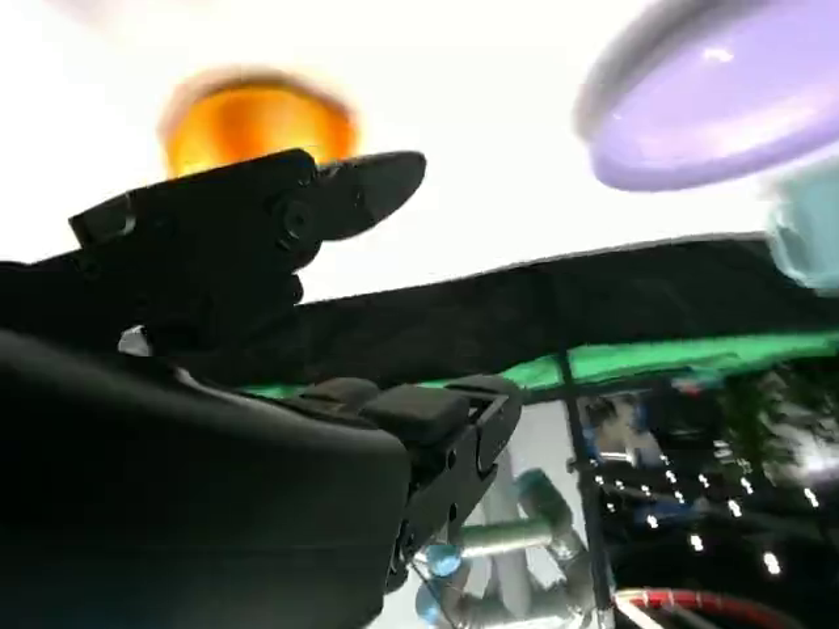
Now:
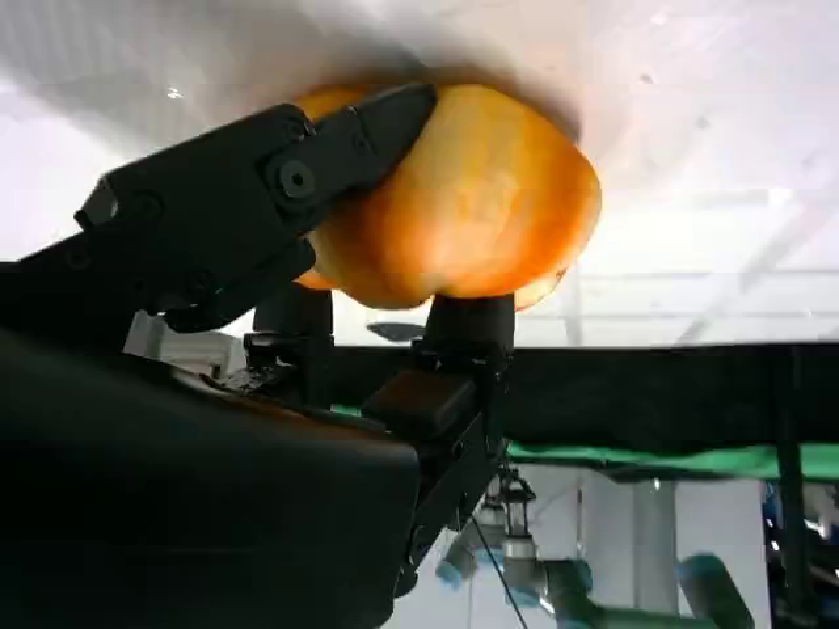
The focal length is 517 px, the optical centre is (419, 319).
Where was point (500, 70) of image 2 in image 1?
[322, 85]
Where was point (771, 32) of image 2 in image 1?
[437, 68]
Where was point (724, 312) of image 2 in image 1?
[484, 237]
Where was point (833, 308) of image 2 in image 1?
[542, 226]
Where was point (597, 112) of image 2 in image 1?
[373, 104]
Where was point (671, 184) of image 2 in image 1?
[421, 144]
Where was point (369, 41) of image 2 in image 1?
[256, 71]
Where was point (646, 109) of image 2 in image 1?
[397, 103]
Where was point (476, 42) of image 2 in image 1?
[310, 72]
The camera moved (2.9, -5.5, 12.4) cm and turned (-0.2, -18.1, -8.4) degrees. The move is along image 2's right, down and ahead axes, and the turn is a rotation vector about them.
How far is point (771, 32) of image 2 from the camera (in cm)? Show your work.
Same point in image 1: (437, 68)
Lens distortion: small
Corrected for the turn = (437, 68) rotated by (0.2, 18.1, 8.4) degrees = (649, 65)
Shift in x = 649 - 771 = -122 px
Pixels from centre = 649 - 419 = 230 px
Depth = (focal length * move right - pixels from centre * move ahead) / shift = (517 * 2.9 - 230 * 12.4) / (-122) = (1499.3 - 2852) / (-122) = -1352.7 / (-122) = 11.1 cm
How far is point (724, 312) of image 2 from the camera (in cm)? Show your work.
Same point in image 1: (484, 237)
Lens distortion: small
Corrected for the turn = (484, 237) rotated by (0.2, 18.1, 8.4) degrees = (676, 251)
Shift in y = 251 - 312 = -61 px
Pixels from centre = 251 - 319 = -68 px
Depth = (focal length * move down - pixels from centre * move ahead) / shift = (517 * (-5.5) - (-68) * 12.4) / (-61) = (-2843.5 - (-843.2)) / (-61) = -2000.3 / (-61) = 32.8 cm
